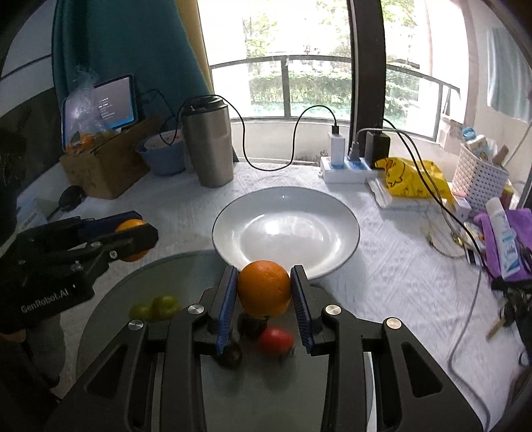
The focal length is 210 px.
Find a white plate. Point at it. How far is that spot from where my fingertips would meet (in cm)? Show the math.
Where the fingertips would meet: at (264, 273), depth ≈ 12.9 cm
White plate: at (289, 227), depth ≈ 27.5 cm
Ahead = object depth − fingertip depth = 27.5 − 12.9 = 14.6 cm
Right of the fingertips ≈ 3.4 cm
Down from the fingertips ≈ -2.3 cm
Total distance = √(ahead² + right² + down²) = √(14.6² + 3.4² + (-2.3)²) = 15.2 cm
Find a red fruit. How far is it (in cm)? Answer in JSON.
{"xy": [276, 342], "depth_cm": 13.9}
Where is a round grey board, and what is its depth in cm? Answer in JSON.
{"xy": [235, 392], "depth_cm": 12.3}
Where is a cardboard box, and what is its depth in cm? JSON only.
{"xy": [106, 170], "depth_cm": 34.6}
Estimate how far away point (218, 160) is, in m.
0.358
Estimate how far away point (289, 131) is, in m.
1.772
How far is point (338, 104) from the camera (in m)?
1.584
